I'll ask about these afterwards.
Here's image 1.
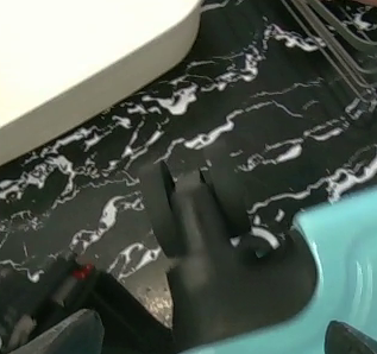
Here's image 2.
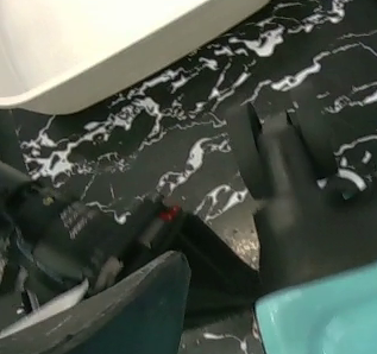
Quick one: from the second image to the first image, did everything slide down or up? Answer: down
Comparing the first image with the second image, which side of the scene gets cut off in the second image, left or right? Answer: right
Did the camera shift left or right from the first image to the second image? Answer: left
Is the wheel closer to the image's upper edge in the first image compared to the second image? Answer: no
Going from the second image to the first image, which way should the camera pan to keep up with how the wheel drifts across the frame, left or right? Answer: left
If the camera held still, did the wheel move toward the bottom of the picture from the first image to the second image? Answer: no
